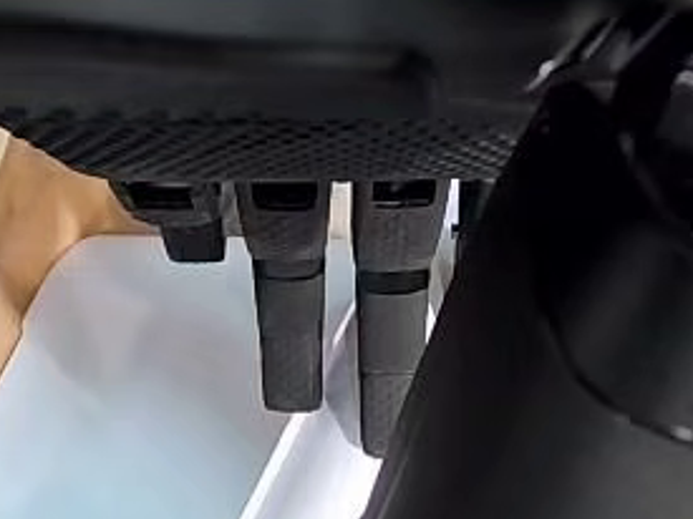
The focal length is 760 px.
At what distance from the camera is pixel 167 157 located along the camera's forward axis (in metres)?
0.09

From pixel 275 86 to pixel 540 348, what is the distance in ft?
0.09

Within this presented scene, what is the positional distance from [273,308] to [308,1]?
0.445 ft

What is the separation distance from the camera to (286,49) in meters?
0.06

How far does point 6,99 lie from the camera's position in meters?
0.06

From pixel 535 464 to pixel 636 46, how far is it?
0.03 m

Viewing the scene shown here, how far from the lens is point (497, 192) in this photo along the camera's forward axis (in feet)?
0.21

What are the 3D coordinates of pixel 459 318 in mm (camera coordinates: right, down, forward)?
(10, 5, 64)

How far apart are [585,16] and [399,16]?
0.01 m

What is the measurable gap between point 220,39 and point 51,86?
1.5cm

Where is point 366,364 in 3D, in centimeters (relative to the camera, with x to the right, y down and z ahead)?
(0.5, 2.7, 18.6)

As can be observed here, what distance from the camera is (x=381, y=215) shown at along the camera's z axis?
150 millimetres

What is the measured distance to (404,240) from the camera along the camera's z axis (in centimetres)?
15.8

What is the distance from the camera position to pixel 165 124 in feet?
0.25

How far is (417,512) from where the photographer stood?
0.07 meters

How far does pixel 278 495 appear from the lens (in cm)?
20.4

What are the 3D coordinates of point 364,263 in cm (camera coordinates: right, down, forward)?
(0.4, 0.2, 16.9)
